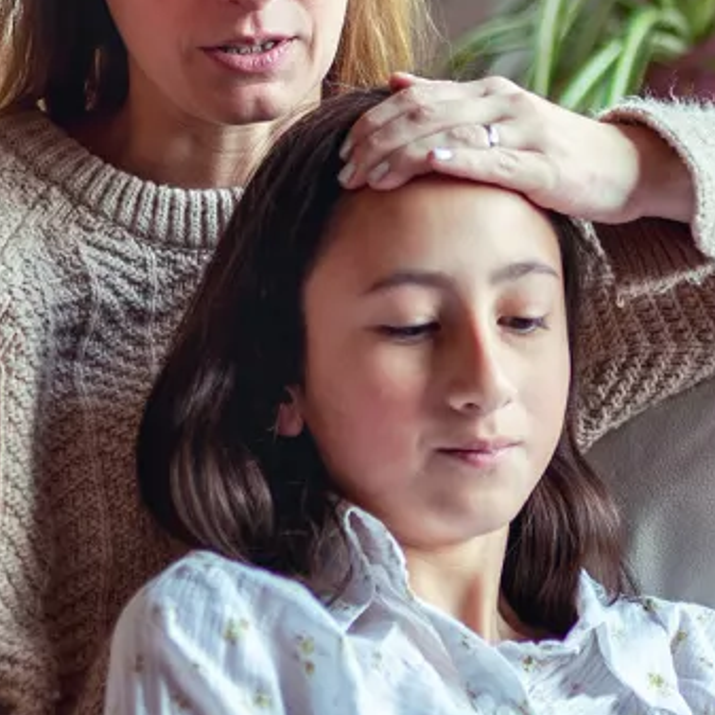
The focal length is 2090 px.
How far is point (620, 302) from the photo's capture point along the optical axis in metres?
1.37

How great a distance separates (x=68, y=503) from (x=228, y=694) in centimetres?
28

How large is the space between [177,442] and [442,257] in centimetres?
20

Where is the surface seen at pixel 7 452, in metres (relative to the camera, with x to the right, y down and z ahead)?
(-0.21, 0.06, 1.27)

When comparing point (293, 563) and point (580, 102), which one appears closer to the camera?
point (293, 563)

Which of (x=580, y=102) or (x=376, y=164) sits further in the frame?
(x=580, y=102)

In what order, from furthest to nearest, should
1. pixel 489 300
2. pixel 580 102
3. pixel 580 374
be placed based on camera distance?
pixel 580 102 > pixel 580 374 > pixel 489 300

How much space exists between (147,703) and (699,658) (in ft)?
1.21

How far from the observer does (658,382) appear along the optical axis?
141 centimetres

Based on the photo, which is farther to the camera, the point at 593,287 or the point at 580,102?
the point at 580,102

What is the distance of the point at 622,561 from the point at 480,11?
5.04 feet

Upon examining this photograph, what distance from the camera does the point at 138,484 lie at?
50.8 inches

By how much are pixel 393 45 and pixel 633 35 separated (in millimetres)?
720

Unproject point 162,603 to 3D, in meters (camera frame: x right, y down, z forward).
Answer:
(-0.10, 0.13, 1.09)

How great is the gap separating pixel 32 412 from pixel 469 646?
12.6 inches

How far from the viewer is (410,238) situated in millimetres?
1169

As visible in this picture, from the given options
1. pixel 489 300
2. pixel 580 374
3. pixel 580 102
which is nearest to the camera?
pixel 489 300

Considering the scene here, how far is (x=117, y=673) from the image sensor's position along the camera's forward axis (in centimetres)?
108

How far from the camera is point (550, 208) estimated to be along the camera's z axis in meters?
1.22

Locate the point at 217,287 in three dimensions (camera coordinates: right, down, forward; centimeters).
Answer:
(-8, -4, 124)

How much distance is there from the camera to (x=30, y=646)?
4.03 ft

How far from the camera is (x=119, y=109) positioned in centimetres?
150

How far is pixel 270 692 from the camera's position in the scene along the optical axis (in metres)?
1.09
